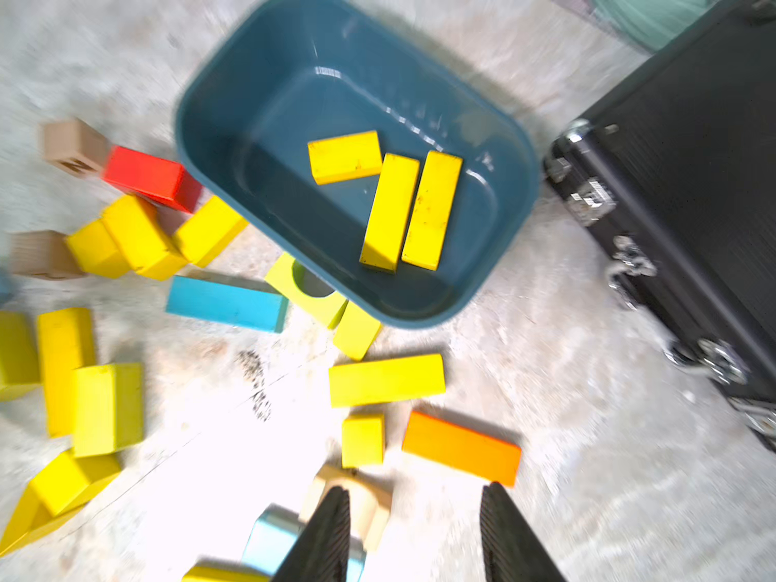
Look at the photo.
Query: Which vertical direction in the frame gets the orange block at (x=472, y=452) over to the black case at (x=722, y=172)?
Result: Up
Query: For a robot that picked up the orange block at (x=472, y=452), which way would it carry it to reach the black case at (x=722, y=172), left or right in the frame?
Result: Right
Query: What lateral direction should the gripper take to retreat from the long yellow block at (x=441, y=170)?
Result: Left
